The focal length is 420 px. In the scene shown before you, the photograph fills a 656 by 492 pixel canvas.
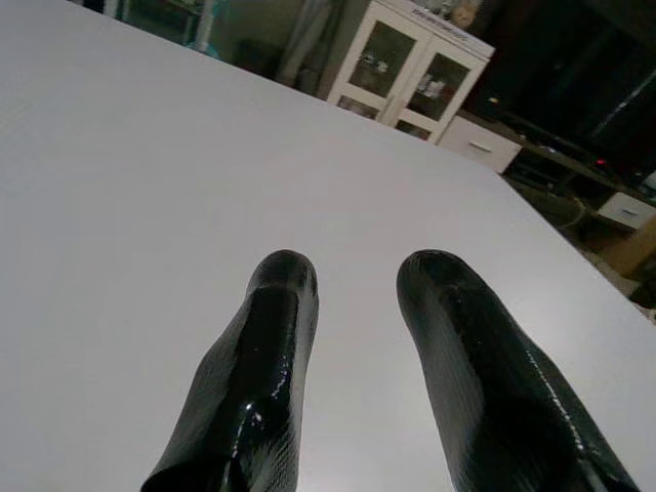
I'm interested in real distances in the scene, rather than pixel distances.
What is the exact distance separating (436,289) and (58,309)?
177 mm

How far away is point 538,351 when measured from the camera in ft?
0.222

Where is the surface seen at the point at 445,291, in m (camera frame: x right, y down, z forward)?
(0.023, 0.009, 0.080)

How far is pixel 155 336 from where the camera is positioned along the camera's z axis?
0.196m

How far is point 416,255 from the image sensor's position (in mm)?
102

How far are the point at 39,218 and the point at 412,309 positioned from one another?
0.719ft

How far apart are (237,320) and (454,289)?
0.134 feet

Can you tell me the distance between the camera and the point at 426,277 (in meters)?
0.090

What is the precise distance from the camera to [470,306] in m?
0.073

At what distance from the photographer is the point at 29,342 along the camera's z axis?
16.9cm

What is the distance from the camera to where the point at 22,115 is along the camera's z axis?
29.6 centimetres

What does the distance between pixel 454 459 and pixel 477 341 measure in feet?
0.076

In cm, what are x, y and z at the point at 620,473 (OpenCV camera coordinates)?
(4.0, 3.1, 5.6)

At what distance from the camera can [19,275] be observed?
0.192 m

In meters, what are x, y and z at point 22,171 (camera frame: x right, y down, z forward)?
(-0.184, -0.043, 0.250)

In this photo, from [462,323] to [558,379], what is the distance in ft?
0.053

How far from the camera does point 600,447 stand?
0.059 metres
